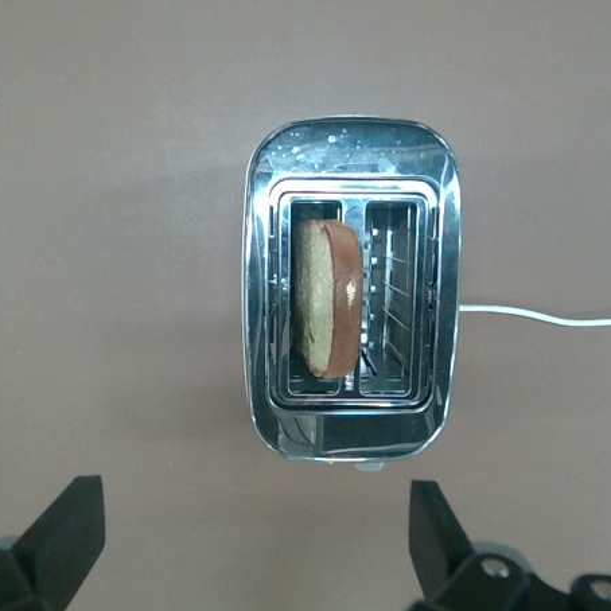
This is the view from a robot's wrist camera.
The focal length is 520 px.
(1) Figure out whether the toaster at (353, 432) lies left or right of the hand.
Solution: My answer: right.
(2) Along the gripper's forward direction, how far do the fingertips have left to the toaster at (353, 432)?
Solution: About 211 mm along the axis.
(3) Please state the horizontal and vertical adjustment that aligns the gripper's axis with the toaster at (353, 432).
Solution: It's 54 mm right and 61 mm down.
